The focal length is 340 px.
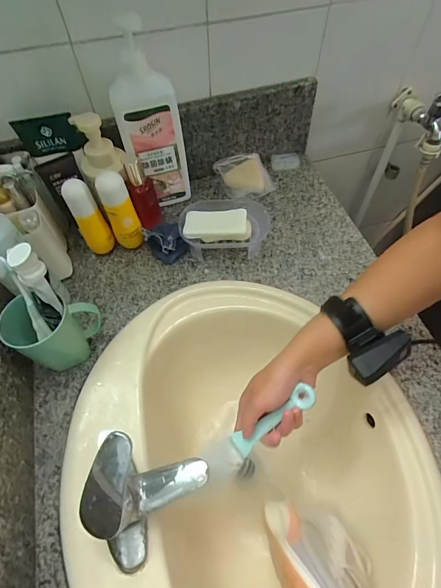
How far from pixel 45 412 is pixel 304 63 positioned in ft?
2.697

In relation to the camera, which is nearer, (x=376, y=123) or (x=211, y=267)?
(x=211, y=267)

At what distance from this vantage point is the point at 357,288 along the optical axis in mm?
388

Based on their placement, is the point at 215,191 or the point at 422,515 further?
the point at 215,191

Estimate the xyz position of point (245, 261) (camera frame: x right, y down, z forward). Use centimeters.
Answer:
(4.4, -5.8, 59.2)

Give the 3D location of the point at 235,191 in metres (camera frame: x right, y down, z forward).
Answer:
(0.029, -0.202, 0.660)

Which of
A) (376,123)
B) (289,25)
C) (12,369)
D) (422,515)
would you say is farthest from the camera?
(376,123)

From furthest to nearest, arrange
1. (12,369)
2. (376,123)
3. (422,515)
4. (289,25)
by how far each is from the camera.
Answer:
1. (376,123)
2. (289,25)
3. (12,369)
4. (422,515)

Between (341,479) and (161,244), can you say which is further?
(161,244)

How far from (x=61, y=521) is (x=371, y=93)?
1.042 m

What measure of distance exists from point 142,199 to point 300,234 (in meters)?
0.287

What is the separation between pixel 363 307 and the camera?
0.389m

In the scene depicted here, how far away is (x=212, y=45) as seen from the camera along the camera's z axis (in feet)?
1.852

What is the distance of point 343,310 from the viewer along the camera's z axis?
0.379m

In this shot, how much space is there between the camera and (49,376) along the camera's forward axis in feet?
1.645

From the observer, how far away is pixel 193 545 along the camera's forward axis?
44.4 cm

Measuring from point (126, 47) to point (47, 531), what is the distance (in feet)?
1.983

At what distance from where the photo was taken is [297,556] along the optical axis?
0.334 m

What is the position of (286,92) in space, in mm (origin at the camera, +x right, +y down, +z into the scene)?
(116, -355, 591)

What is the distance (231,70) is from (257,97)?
15.6 centimetres

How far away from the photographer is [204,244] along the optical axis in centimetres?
56.9

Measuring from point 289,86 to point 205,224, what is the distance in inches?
11.29

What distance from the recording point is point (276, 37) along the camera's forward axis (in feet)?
1.922
